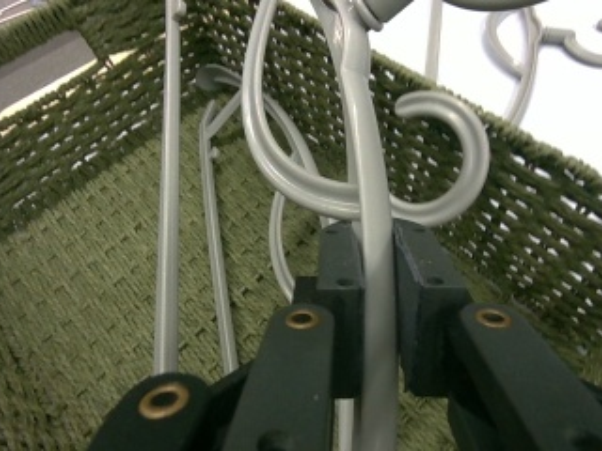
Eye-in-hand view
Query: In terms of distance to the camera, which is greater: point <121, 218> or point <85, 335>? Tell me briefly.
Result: Out of point <121, 218> and point <85, 335>, the one further from the camera is point <121, 218>.
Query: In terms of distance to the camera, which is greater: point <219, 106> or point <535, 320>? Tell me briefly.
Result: Out of point <219, 106> and point <535, 320>, the one further from the camera is point <219, 106>.
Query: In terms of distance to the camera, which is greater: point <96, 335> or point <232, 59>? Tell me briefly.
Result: Out of point <96, 335> and point <232, 59>, the one further from the camera is point <232, 59>.
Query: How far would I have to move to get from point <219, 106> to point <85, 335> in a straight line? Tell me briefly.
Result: distance from point <219, 106> to point <85, 335> is roughly 209 millimeters
